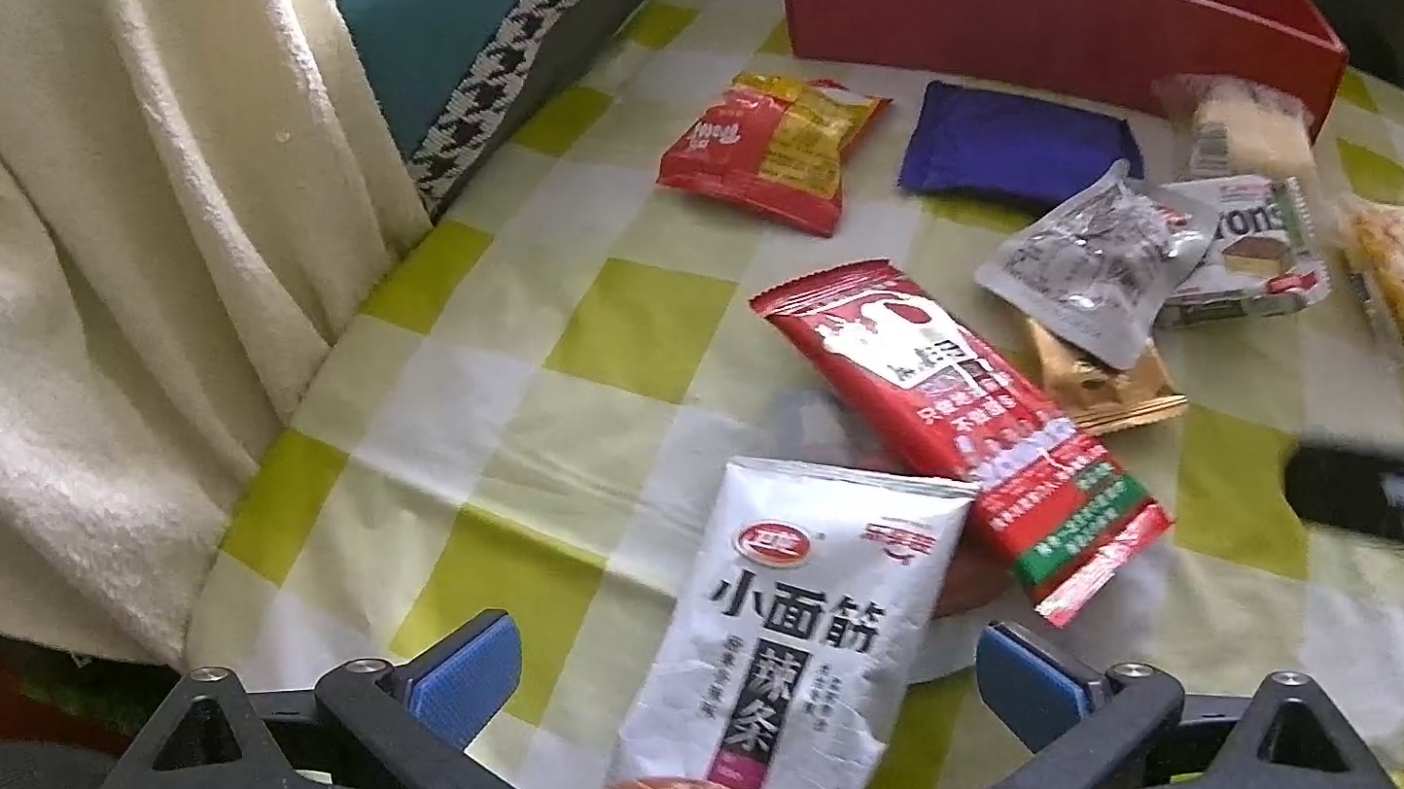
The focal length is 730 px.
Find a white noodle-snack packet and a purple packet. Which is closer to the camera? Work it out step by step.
White noodle-snack packet: at (803, 648), depth ~ 17.8 cm
Purple packet: at (1019, 139), depth ~ 28.2 cm
Depths: 17.8 < 28.2
Closer: white noodle-snack packet
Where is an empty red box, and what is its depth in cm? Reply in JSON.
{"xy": [1047, 8], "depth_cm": 27.2}
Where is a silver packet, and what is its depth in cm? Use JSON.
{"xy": [1085, 270], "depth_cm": 23.3}
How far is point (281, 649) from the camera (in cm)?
20.9
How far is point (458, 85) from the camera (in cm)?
25.3
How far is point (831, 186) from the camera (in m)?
0.28
